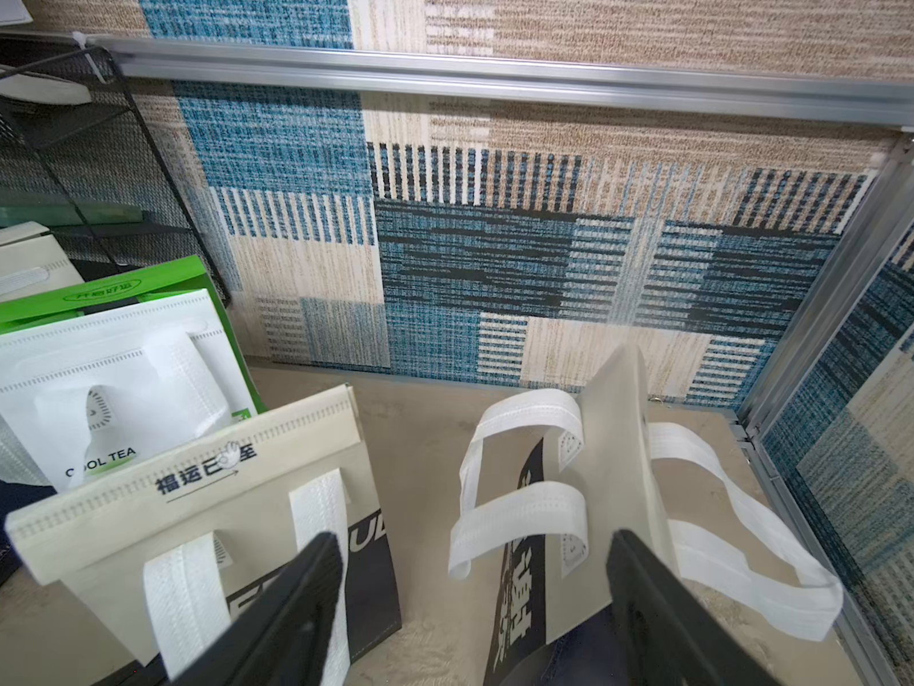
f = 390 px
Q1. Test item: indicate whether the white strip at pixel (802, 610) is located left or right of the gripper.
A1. right

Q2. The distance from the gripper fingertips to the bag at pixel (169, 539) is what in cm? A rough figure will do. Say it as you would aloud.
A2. eighteen centimetres

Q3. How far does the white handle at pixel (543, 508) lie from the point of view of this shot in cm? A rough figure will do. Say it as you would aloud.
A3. eighteen centimetres

